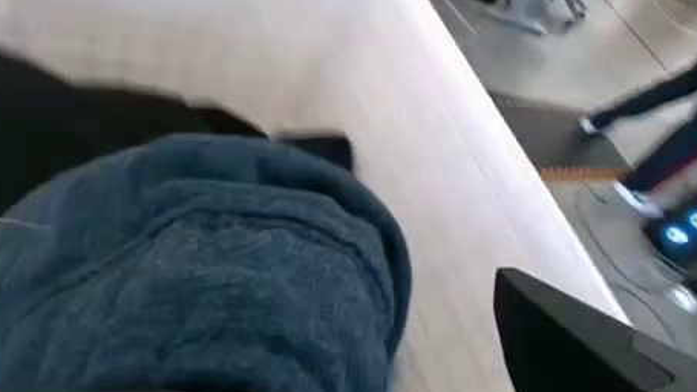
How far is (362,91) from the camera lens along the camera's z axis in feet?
1.19

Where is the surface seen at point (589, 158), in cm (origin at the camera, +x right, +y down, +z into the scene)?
(124.7, -19.4, 253.1)

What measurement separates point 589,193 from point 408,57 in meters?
2.34

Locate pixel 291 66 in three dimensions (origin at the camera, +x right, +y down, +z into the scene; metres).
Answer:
(-0.045, -0.103, 0.403)

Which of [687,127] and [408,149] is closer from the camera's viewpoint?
[408,149]

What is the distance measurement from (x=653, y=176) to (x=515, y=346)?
9.246 feet

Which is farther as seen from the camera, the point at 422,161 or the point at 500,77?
the point at 500,77

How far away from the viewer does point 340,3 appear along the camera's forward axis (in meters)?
0.37

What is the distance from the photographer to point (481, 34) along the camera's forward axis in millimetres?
2786

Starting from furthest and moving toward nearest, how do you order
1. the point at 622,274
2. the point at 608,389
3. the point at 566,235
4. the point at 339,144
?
the point at 622,274 > the point at 339,144 > the point at 566,235 > the point at 608,389

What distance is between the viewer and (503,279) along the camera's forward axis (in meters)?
0.10

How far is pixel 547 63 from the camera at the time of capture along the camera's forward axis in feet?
9.74

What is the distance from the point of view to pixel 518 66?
2.75 meters

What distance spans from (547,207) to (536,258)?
25mm

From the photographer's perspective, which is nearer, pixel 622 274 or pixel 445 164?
pixel 445 164

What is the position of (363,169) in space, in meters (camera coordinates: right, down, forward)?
(0.011, -0.019, 0.352)

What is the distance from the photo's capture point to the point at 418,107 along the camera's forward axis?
0.31 metres

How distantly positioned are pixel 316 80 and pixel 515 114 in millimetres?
2222

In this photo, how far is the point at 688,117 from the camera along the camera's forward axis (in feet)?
7.60

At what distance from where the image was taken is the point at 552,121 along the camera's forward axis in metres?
2.58

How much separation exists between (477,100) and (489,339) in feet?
0.44

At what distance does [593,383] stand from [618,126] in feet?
10.75

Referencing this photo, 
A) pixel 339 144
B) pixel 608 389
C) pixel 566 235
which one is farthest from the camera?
pixel 339 144
